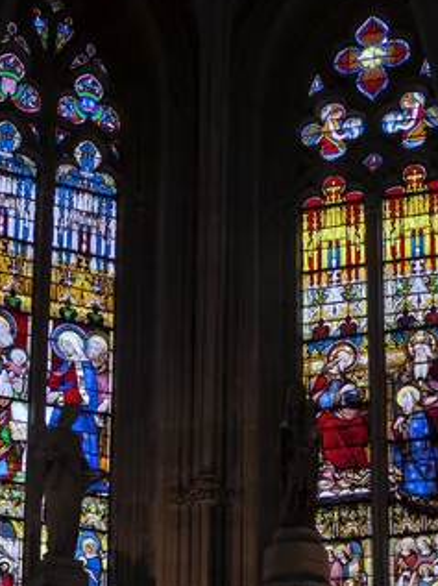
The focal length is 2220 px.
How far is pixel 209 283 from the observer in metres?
23.0

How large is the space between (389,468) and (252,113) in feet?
14.2

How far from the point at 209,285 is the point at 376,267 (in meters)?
1.89

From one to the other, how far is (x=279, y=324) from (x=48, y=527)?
19.9 ft

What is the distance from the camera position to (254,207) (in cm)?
2375

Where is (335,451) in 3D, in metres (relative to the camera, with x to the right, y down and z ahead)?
(1.20, 1.64, 22.89)

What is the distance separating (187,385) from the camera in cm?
2289

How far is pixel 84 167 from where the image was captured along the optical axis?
79.7ft

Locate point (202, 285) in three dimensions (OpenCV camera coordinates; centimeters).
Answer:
(-17, -8, 2302)

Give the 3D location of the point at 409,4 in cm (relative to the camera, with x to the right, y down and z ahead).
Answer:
(208, -314, 2423)

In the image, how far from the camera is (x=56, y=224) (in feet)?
78.2

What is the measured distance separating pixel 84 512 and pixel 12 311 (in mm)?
2272

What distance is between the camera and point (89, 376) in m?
23.3

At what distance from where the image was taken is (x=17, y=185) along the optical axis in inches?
938

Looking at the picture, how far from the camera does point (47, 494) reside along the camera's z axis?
1810 centimetres

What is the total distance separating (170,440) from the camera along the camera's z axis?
22.6 meters

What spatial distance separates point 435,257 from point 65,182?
161 inches

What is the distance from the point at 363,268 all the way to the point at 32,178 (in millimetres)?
3690
